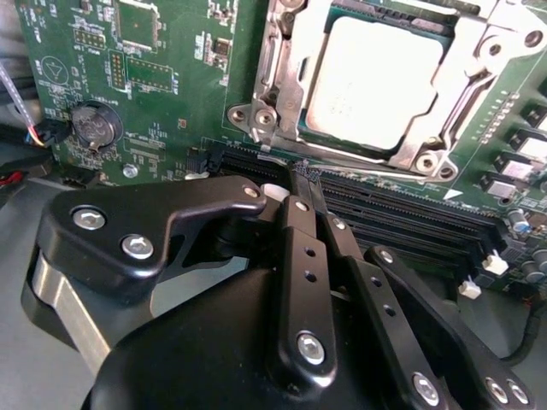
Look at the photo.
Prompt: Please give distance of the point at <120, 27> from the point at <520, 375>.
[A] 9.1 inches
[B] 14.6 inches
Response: [A] 9.1 inches

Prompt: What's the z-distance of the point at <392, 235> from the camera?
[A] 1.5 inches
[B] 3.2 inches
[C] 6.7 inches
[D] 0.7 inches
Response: [C] 6.7 inches

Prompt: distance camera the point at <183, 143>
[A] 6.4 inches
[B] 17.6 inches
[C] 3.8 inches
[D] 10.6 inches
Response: [A] 6.4 inches

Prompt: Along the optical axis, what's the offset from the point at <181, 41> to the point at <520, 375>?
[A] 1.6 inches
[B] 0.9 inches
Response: [B] 0.9 inches

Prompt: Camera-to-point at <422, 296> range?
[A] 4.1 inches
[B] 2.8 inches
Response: [A] 4.1 inches

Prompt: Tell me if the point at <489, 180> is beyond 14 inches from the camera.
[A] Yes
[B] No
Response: [B] No

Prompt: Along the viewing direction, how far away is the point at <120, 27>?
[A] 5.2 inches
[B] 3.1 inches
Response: [A] 5.2 inches

